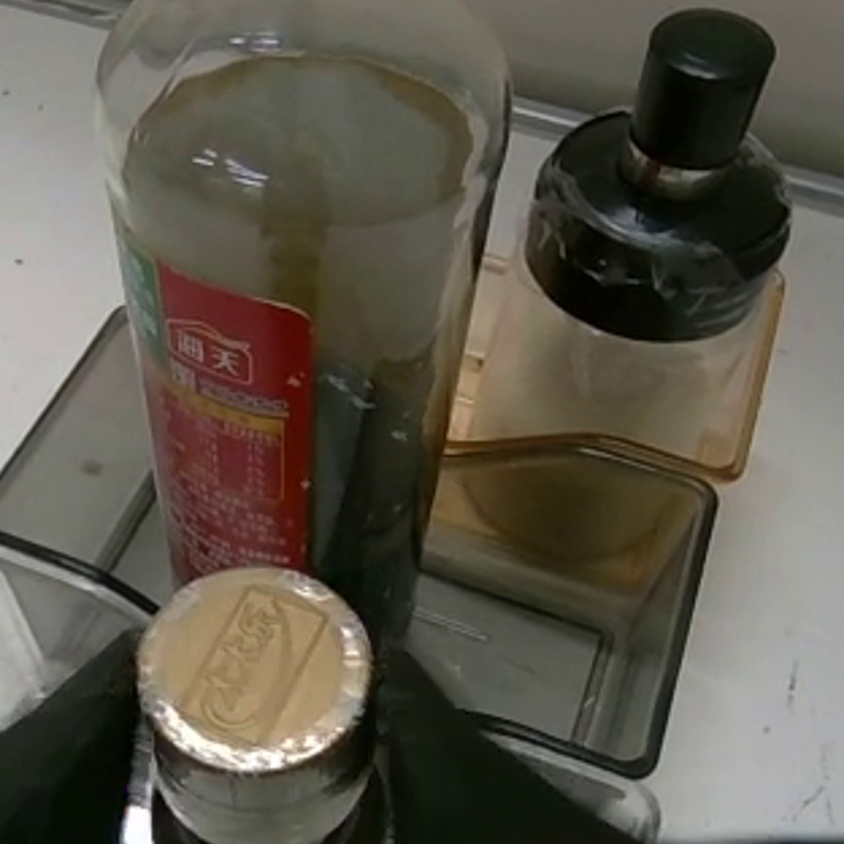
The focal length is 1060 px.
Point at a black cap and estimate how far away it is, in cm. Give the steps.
Pixel: (710, 58)
Endpoints: (644, 67), (753, 109)
Size in the image = sqrt((753 - 644)^2 + (109 - 67)^2) = 117 px
Actual size: about 2.4 cm
Distance = focal length * actual size / size in the image = 1060 * 2.4 / 117 = 21.7 cm
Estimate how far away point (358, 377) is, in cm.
17.4
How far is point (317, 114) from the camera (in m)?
0.146
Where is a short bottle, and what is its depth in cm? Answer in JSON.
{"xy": [269, 807], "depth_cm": 12.5}
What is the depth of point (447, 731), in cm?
10.7
